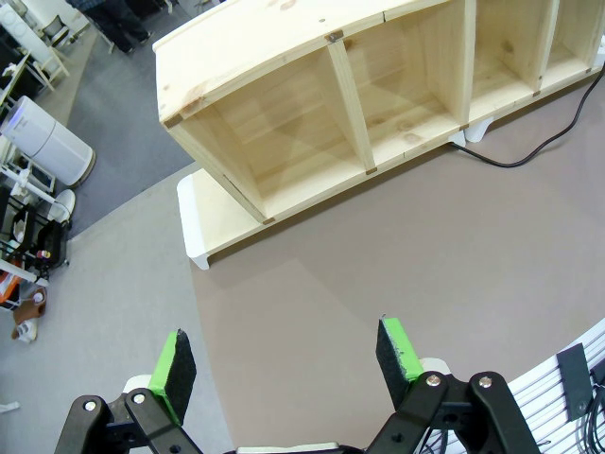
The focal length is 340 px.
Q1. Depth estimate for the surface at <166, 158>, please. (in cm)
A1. Its depth is about 213.4cm.

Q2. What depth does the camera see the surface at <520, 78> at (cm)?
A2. The camera is 52.0cm from the surface at <520, 78>.

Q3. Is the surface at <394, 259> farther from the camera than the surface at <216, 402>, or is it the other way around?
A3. That's the surface at <216, 402>.

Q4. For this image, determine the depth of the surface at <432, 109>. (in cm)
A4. Depth: 55.3cm.

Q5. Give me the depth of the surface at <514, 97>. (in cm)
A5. 51.1cm, roughly.

